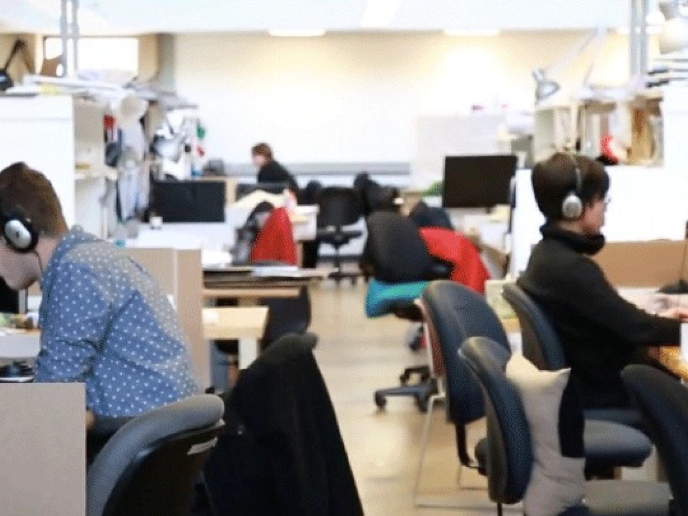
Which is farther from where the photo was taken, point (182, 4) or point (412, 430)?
point (182, 4)

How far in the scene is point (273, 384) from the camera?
3217 millimetres

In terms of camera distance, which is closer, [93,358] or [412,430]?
[93,358]

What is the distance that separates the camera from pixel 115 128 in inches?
297

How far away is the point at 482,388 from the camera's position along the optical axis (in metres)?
3.76

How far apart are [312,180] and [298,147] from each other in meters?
0.83

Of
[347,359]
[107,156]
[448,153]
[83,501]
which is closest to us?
[83,501]

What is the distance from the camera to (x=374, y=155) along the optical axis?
54.4 ft

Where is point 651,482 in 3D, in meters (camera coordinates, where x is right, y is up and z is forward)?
(0.71, -0.52, 3.81)

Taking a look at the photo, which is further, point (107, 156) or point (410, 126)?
point (410, 126)

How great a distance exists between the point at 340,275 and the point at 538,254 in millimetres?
9525

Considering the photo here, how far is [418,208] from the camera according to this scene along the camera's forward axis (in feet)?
31.8

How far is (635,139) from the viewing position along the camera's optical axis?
707cm

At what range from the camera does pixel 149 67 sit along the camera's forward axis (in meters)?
16.4

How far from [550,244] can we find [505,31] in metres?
12.1

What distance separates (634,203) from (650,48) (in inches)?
365

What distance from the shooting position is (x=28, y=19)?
35.8ft

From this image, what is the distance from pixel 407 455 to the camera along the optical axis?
6.77m

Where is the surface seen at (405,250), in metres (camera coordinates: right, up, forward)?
(0.31, 0.04, 8.24)

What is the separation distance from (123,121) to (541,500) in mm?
4628

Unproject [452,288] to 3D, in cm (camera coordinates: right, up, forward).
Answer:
(34, -10, 510)

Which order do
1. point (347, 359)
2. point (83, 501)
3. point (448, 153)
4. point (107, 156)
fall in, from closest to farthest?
1. point (83, 501)
2. point (107, 156)
3. point (347, 359)
4. point (448, 153)

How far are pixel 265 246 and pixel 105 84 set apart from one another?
58.2 inches
